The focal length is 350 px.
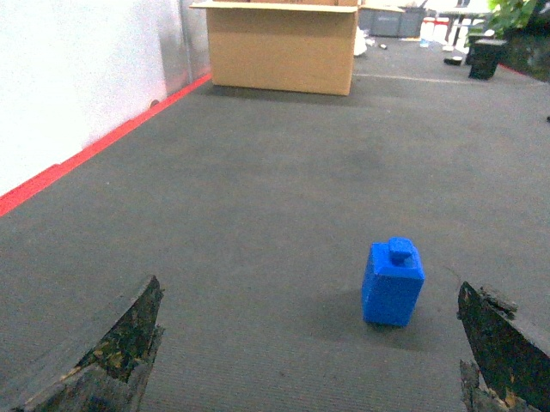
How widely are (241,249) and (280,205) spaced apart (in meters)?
0.121

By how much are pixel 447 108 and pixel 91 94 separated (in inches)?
37.31

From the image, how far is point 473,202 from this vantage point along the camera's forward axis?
569mm

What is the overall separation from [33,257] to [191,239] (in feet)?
0.630

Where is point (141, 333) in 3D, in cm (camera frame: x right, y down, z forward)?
(-3.5, 3.0, 8.6)

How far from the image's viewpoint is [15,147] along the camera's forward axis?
57.0cm

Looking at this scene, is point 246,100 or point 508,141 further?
point 246,100

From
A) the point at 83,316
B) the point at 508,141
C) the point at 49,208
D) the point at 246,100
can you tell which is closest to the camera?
the point at 83,316

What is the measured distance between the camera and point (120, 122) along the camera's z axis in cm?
84.3

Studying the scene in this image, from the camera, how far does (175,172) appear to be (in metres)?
0.634

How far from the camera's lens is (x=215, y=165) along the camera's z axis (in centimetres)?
66.2

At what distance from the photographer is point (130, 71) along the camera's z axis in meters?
0.860

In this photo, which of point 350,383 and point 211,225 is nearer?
point 350,383

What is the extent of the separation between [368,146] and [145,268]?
1.766 ft

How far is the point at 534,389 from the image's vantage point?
73mm

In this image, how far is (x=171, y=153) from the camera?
2.317 ft

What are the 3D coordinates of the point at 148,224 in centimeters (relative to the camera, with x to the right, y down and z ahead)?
(-19.1, 1.3, 49.1)

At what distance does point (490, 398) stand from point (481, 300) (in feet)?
0.076

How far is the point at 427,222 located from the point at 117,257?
429 millimetres

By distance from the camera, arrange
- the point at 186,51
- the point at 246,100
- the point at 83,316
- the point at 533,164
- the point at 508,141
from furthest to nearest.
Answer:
1. the point at 186,51
2. the point at 246,100
3. the point at 508,141
4. the point at 533,164
5. the point at 83,316

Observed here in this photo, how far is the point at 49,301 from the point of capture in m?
0.372

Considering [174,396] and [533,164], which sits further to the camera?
[533,164]

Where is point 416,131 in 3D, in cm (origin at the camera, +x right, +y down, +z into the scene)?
(32.6, -20.6, 84.9)
